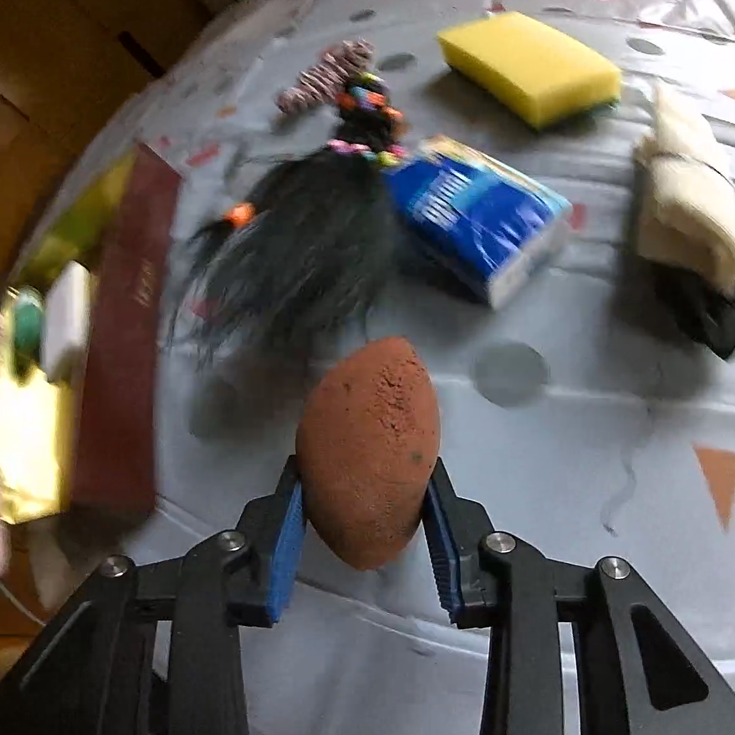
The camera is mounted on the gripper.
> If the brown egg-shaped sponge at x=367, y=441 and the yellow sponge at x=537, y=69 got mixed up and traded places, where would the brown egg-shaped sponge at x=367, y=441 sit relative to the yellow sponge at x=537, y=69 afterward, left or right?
right
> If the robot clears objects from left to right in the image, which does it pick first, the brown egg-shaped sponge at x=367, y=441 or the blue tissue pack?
the brown egg-shaped sponge
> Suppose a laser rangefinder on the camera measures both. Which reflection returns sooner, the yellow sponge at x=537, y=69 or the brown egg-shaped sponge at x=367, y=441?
the brown egg-shaped sponge
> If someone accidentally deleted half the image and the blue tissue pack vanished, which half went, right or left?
right
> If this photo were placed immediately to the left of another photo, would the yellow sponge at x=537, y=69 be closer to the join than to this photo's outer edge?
yes
